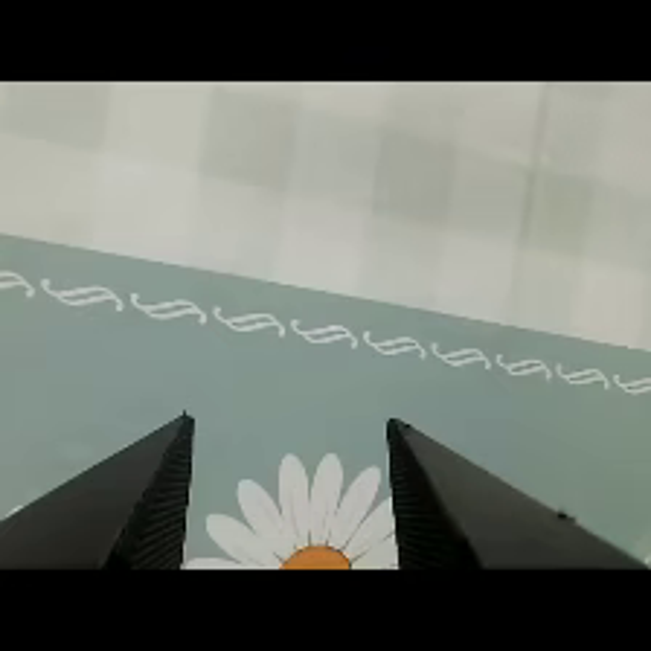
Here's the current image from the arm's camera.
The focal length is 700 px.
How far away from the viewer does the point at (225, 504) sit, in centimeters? 30.3 centimeters
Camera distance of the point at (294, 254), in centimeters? 30.8 centimeters
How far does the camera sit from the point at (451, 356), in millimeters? 332 millimeters
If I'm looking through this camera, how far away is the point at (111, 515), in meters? 0.079 meters
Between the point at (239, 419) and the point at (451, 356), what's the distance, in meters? 0.106 meters
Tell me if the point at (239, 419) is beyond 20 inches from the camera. no
